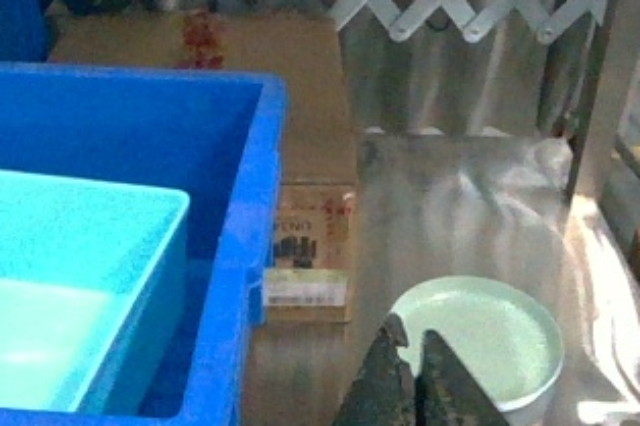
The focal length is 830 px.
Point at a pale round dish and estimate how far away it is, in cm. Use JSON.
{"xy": [502, 333], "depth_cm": 87.7}
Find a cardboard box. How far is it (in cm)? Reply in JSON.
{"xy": [292, 47], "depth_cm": 108.6}
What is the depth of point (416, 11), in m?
1.213
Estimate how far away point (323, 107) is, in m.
0.952
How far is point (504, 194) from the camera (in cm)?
111.6
